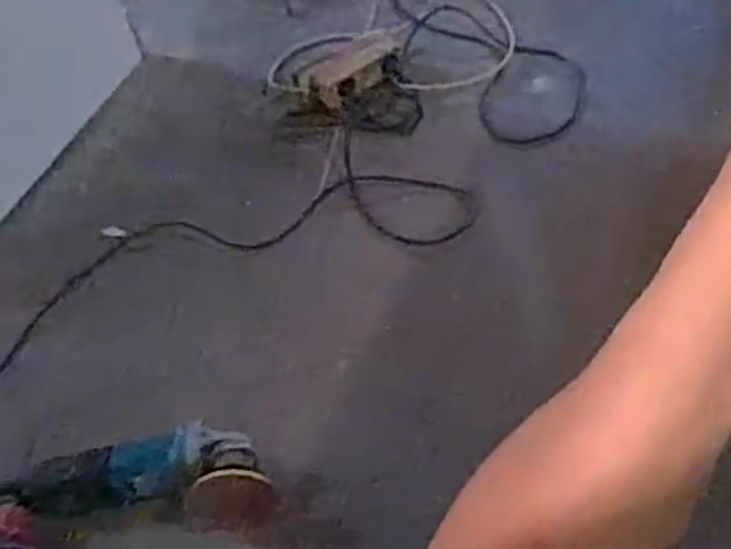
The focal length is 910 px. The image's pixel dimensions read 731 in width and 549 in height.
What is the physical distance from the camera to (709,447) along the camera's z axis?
0.318 m

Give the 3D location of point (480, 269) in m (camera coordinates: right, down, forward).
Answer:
(0.166, -0.006, 1.290)

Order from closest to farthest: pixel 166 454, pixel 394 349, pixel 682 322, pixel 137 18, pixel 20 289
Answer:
pixel 682 322 < pixel 166 454 < pixel 394 349 < pixel 20 289 < pixel 137 18

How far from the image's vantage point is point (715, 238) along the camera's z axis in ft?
0.954

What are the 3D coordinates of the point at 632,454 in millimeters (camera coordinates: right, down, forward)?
(96, 65, 317)

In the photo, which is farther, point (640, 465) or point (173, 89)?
point (173, 89)

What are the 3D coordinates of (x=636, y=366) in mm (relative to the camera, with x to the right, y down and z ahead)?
(96, 33, 312)

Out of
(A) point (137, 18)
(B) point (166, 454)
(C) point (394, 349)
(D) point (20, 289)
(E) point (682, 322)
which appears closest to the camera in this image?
(E) point (682, 322)

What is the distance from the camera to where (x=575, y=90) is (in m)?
1.476

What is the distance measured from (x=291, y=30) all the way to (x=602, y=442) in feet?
5.122

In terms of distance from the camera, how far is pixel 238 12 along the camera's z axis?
1762 millimetres

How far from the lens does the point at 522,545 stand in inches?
12.75

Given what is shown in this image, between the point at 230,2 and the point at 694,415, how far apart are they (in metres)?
1.592

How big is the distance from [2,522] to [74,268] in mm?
456

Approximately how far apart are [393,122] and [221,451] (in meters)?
0.631

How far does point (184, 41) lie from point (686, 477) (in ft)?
5.065

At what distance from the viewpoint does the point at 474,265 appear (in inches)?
50.87

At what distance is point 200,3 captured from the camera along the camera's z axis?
5.704ft

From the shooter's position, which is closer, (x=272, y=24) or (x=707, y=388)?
(x=707, y=388)

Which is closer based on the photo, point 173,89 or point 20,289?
point 20,289

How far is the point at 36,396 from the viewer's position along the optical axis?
125.1 centimetres

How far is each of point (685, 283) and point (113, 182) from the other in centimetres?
127.0

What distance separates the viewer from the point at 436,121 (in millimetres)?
1479
